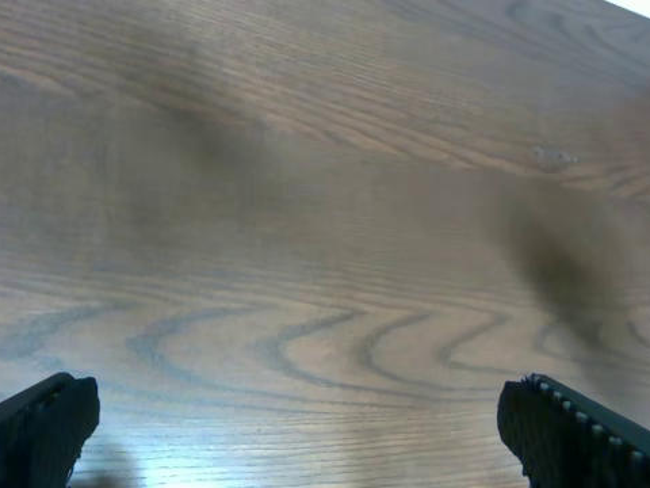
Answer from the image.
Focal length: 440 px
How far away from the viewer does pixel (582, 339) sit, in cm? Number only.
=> 56.2
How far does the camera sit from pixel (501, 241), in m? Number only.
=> 0.541
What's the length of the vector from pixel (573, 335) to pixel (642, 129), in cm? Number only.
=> 37.8
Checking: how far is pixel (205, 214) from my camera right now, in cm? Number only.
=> 40.2
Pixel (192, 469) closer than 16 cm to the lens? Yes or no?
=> No
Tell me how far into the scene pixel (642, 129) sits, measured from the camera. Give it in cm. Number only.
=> 70.6
